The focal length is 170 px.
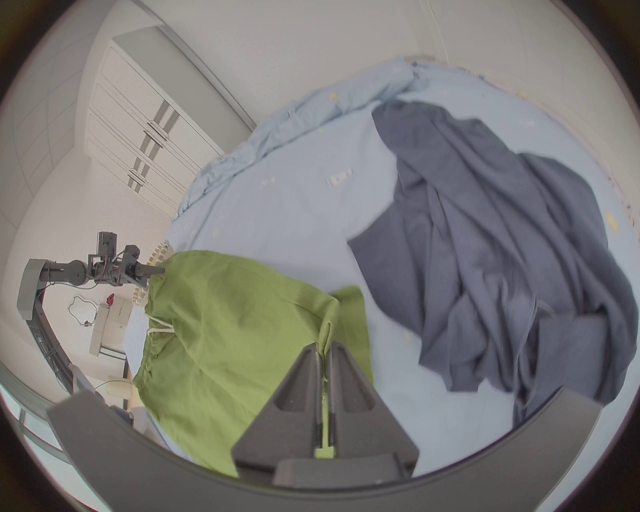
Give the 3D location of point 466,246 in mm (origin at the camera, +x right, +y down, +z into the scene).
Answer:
(126, -8, 120)

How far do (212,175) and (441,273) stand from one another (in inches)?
39.35

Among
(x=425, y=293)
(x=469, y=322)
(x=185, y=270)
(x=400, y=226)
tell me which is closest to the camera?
(x=469, y=322)

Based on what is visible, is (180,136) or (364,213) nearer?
(364,213)

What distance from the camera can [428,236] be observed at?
154 millimetres

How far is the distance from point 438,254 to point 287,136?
60.1 cm

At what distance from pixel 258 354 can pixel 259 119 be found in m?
1.844

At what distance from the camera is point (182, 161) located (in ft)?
3.762

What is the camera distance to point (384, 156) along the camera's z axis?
25.5 cm

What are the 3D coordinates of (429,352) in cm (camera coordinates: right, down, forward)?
(7.8, 6.8, 10.1)

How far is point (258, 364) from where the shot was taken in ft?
0.509

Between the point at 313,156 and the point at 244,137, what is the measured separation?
1406mm

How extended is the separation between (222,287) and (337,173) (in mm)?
264

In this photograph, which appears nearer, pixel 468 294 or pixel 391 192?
pixel 468 294

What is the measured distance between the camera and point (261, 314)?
0.176 metres

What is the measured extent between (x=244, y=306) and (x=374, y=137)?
14.82 inches

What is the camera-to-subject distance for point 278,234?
28.7 centimetres

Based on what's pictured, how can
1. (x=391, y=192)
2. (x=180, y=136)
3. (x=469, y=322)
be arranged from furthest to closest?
(x=180, y=136), (x=391, y=192), (x=469, y=322)

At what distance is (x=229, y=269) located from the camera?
0.236 metres

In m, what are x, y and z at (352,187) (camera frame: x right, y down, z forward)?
(0.051, -0.108, 0.256)

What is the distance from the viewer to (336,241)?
22.2 cm

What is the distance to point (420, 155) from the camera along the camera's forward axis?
20.7cm

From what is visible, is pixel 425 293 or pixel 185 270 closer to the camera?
pixel 425 293
